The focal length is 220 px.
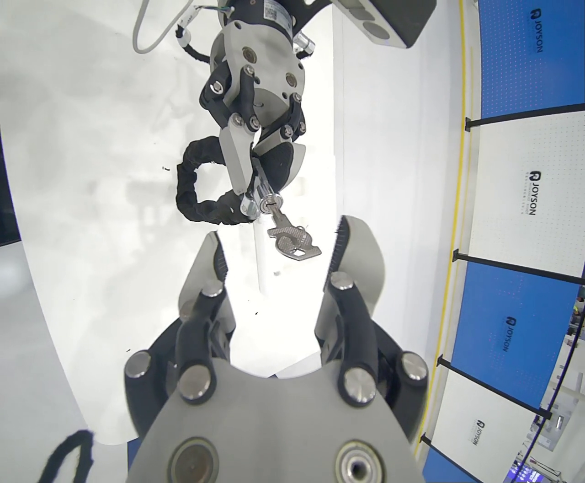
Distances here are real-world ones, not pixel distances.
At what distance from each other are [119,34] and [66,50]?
7.8cm

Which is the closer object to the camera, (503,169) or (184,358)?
(184,358)

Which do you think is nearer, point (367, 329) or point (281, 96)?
point (367, 329)

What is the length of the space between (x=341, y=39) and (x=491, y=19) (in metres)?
2.32

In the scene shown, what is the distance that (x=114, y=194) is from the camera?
1.109 ft

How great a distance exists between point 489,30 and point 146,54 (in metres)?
3.52

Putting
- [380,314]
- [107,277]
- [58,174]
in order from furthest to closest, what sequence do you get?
[380,314] → [107,277] → [58,174]

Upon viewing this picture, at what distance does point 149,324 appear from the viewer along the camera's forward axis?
39.7 cm

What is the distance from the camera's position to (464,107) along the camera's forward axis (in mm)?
2185

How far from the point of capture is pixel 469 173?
2.36 meters

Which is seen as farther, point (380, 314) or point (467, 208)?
point (467, 208)

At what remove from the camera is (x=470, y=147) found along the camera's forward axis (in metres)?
2.34

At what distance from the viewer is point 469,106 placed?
225.8 cm

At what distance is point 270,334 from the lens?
547mm

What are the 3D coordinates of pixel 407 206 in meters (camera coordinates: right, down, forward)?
(1.043, -0.236, 1.835)

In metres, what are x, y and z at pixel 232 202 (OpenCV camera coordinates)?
(-0.047, -0.028, 0.197)

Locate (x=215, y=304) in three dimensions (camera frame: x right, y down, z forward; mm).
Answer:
(-27, 27, 84)

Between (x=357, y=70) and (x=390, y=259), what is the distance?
1406mm

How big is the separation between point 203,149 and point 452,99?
2.82 metres

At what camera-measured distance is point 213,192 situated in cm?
41.8

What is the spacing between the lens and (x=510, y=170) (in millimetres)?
2049

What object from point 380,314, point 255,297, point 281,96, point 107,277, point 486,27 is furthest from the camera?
point 486,27

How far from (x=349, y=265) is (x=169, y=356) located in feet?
0.25
